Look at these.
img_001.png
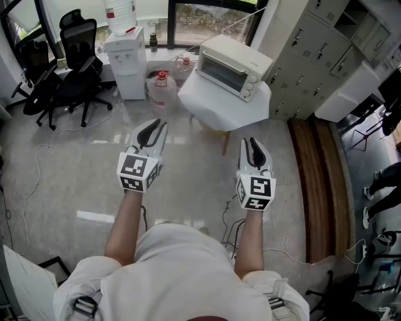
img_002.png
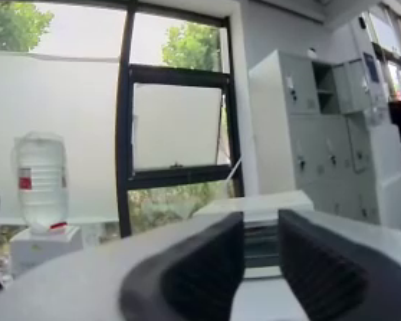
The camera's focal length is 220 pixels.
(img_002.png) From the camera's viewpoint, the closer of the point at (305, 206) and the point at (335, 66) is the point at (305, 206).
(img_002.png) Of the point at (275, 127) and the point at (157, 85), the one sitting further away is the point at (157, 85).
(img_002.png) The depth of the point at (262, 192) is 1.52 m.
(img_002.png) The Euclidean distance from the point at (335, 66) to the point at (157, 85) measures 1.45 m.
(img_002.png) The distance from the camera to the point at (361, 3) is 1.38 m.
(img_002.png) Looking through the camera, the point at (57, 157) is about 1.06 m away.
